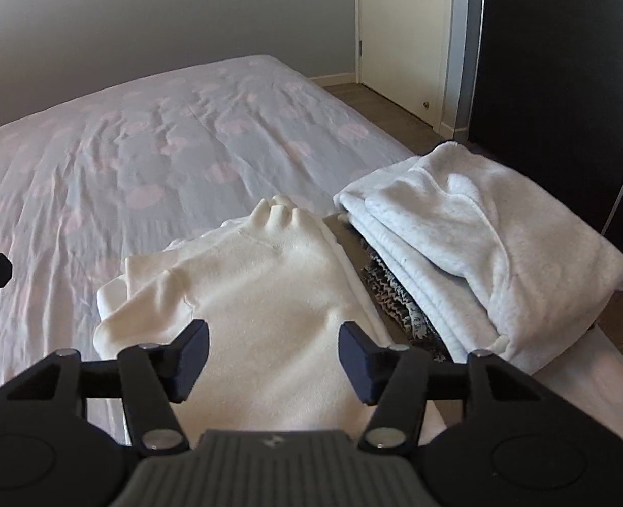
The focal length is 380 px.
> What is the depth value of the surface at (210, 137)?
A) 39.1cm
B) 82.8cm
B
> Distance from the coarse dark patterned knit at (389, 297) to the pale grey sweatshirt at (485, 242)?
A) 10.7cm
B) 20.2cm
A
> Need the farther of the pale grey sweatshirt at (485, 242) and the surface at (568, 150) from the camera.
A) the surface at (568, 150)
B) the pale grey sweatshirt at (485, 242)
A
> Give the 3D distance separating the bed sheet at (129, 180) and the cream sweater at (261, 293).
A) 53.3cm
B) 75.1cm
A
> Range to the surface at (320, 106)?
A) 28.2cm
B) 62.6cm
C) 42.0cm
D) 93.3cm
D
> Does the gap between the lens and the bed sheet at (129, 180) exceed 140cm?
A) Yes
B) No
B
